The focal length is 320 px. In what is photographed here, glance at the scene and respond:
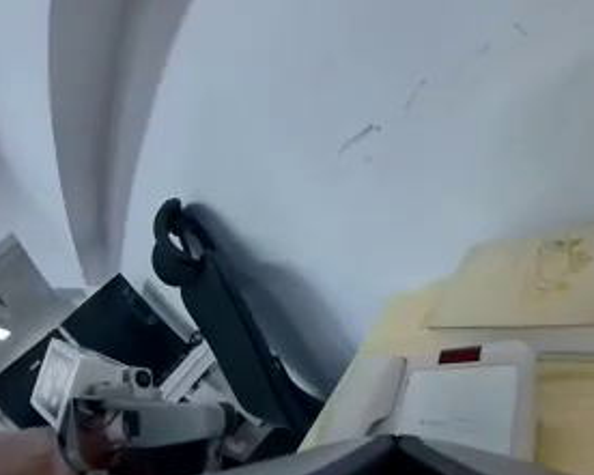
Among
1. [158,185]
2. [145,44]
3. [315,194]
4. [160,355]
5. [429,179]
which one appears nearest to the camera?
[429,179]

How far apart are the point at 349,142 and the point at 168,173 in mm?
578

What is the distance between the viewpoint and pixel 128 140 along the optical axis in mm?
926

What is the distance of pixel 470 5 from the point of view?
0.26 m

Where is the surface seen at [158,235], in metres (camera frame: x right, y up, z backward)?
(-0.316, 0.009, -0.766)

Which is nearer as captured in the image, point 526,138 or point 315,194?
point 526,138

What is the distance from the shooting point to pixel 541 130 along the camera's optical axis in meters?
0.27

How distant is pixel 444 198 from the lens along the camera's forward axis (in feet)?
1.30

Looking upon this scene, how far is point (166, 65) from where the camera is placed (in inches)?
24.91

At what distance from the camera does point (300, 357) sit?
104.7cm

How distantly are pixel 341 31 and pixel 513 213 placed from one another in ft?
1.01

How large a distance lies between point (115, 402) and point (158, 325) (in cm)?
162.2

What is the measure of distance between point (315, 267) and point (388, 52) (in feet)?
1.44

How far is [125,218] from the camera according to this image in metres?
1.35

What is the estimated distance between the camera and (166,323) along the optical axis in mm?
1758

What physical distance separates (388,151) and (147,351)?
1676mm

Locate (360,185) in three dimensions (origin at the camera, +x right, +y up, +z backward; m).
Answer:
(0.092, 0.078, -0.484)

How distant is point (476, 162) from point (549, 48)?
0.489ft

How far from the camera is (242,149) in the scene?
2.038 feet

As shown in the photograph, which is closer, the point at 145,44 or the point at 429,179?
the point at 429,179

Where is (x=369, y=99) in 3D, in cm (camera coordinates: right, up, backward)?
(8.3, 17.6, -39.8)

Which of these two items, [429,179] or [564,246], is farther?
[429,179]

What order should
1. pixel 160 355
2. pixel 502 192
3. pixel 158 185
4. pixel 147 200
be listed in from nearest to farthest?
pixel 502 192 < pixel 158 185 < pixel 147 200 < pixel 160 355
